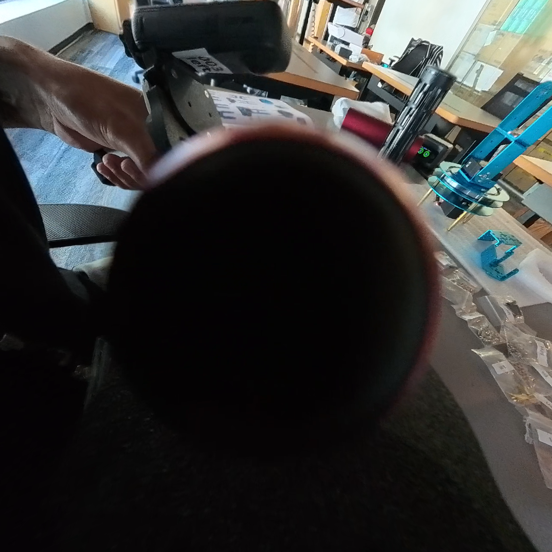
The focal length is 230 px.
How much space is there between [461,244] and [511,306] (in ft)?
0.419

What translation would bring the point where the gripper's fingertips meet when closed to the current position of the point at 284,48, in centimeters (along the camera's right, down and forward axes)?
(0.7, -13.8, 0.3)

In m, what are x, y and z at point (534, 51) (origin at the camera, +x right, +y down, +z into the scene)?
(3.457, -3.004, 3.093)

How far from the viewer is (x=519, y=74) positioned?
1845 millimetres

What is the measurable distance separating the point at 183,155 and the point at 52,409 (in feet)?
0.747

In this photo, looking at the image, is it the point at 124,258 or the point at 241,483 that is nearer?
the point at 241,483

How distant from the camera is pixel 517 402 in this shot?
23.0 centimetres

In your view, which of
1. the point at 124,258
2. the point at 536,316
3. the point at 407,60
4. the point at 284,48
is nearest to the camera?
the point at 124,258

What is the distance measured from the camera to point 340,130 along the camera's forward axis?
0.595 meters

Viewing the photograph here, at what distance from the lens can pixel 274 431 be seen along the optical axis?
51mm

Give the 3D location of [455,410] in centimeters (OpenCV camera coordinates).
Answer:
(4.5, 3.3, 5.8)

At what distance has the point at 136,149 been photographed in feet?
0.587

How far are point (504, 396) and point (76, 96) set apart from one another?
468 mm

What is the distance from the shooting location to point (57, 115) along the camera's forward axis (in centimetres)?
18.9

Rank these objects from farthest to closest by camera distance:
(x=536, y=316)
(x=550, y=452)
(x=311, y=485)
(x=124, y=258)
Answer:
(x=536, y=316) → (x=550, y=452) → (x=124, y=258) → (x=311, y=485)

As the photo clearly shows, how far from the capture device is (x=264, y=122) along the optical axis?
20.52 inches

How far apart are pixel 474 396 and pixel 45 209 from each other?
633 millimetres

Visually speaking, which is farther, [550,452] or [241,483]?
[550,452]

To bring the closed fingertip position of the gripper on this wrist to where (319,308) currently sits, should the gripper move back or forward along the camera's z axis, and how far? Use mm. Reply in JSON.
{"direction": "back", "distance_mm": 101}

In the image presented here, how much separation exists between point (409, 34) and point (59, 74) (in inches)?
277.18

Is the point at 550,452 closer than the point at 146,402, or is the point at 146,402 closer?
the point at 146,402

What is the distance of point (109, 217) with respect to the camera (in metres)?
0.403

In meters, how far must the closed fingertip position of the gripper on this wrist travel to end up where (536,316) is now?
0.417

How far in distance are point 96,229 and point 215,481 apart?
0.457m

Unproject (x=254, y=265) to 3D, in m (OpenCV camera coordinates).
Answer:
(-0.005, -0.002, 0.052)

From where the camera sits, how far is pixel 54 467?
16.9 centimetres

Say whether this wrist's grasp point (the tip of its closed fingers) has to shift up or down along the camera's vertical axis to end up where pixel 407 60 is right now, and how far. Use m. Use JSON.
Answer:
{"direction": "up", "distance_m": 2.513}
